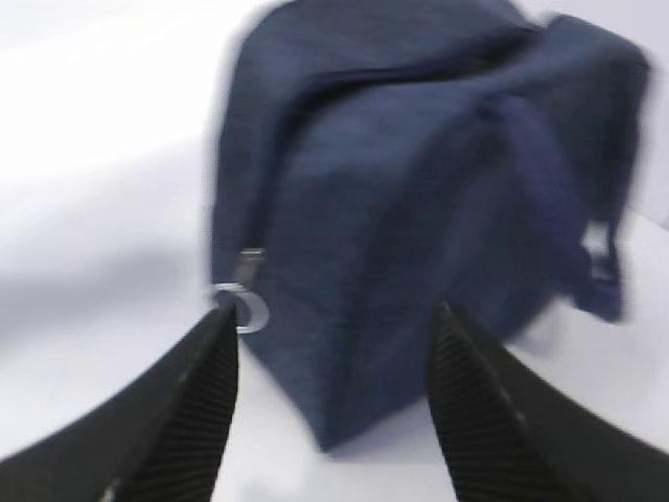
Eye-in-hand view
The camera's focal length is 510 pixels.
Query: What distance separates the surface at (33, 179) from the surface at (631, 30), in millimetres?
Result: Roughly 527 mm in a straight line.
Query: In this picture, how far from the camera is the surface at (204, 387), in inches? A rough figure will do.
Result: The surface at (204, 387) sits about 4 in away.
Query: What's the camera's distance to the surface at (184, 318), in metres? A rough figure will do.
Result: Its depth is about 0.32 m.
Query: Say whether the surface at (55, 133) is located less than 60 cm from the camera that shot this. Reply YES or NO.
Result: YES
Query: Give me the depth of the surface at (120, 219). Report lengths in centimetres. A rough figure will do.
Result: Around 37 cm.
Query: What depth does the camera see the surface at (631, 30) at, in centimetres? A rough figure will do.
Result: Looks like 48 cm.
